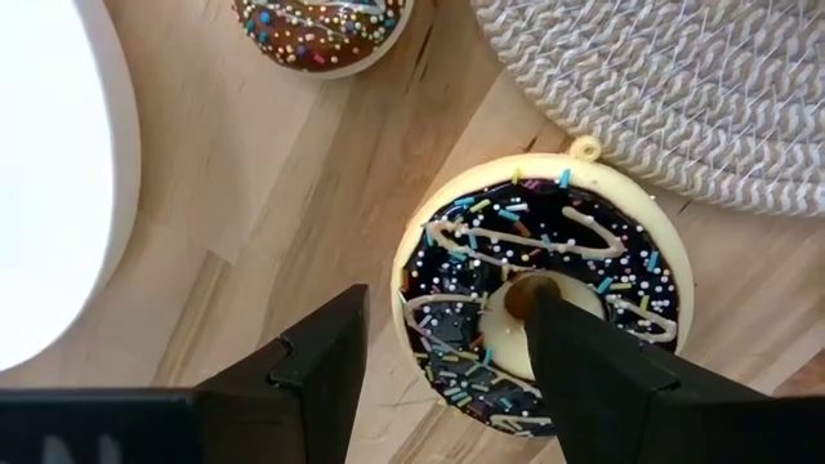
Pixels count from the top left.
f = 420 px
**Question:** in the frame, does the white plate @ x=70, y=139 sit left or right of the chocolate-iced donut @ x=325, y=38?
**Answer:** Left

**Question:** Advancing 0.04 meters: do the gripper fingertips pass the chocolate-iced donut?
**Answer:** Yes

